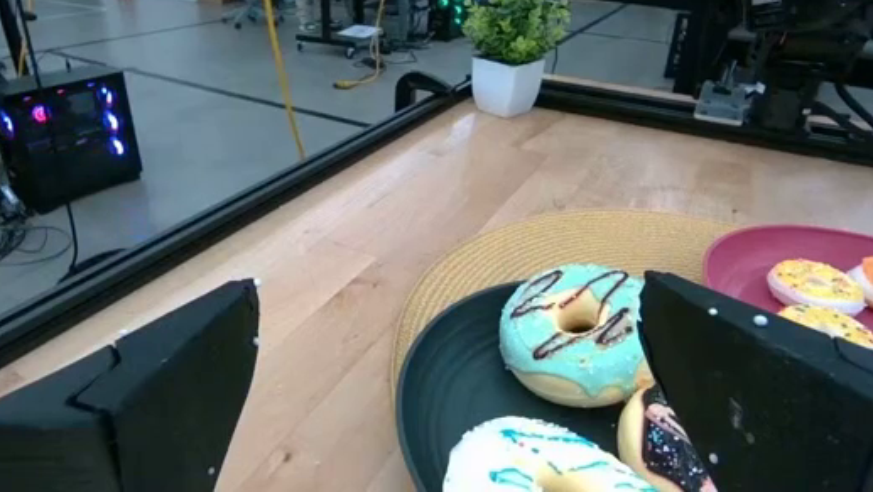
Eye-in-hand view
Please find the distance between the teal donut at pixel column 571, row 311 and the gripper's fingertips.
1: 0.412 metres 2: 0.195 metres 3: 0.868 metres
2: 0.195 metres

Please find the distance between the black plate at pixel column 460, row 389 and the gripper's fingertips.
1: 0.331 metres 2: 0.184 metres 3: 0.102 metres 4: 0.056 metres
2: 0.184 metres

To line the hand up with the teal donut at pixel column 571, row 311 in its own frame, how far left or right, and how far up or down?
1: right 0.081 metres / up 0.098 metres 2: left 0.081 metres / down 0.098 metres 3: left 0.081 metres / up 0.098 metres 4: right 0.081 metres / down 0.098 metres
4: right 0.081 metres / down 0.098 metres

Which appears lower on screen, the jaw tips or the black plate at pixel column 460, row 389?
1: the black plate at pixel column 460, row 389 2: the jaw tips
1: the black plate at pixel column 460, row 389

